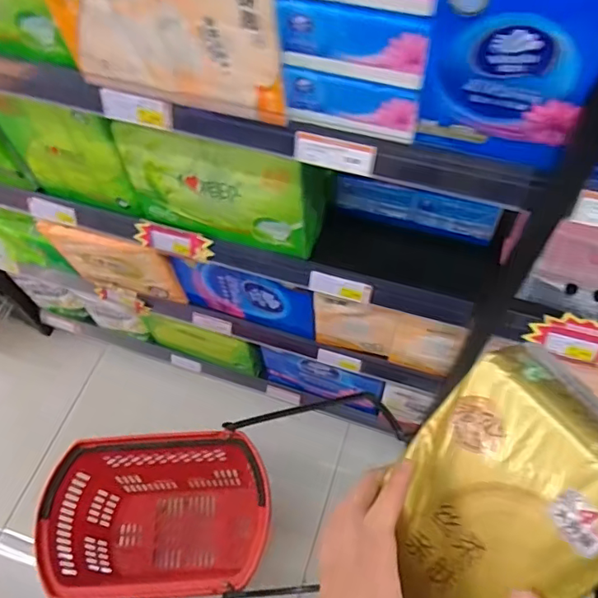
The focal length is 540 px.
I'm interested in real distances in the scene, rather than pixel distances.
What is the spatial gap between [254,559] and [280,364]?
49.3cm

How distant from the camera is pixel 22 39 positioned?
700 mm

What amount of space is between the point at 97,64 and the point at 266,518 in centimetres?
86.8

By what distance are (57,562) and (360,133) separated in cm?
104.6

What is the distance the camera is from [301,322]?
43.30 inches

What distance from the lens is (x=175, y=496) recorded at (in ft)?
4.47

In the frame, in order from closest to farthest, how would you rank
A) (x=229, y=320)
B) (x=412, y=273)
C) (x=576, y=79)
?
(x=576, y=79) < (x=412, y=273) < (x=229, y=320)

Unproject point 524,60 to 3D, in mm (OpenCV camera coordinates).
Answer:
(200, -211, 477)

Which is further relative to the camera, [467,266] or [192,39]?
[467,266]

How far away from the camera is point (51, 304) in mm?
1552

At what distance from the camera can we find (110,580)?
48.65 inches

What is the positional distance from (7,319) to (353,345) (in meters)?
1.05

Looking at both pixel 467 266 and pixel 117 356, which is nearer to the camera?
pixel 467 266

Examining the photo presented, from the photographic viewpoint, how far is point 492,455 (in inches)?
13.94

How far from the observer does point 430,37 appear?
1.614ft

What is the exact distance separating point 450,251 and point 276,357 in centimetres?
55.2

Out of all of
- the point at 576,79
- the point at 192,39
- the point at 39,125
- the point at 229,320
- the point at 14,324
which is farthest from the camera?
the point at 14,324

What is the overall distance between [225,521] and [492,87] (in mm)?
1221

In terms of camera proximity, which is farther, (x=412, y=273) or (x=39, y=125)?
(x=412, y=273)

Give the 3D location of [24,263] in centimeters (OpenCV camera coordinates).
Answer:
(-66.5, -8.5, 130.4)

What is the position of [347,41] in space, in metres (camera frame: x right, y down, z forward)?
(0.048, -0.256, 0.535)

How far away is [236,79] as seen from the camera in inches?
24.13

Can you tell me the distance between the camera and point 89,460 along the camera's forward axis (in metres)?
1.22
